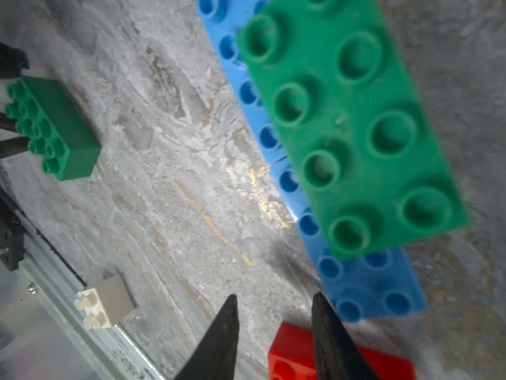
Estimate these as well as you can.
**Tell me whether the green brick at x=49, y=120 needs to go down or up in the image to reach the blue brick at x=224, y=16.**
Up

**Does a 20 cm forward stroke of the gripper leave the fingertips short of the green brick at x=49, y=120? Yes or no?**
No

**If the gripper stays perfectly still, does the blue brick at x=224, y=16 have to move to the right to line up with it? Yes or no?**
Yes

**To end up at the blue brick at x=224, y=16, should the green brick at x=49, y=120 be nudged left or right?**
Right

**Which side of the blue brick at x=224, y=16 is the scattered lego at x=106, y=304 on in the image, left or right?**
Left

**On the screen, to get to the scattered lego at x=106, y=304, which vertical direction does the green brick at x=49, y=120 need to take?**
Down

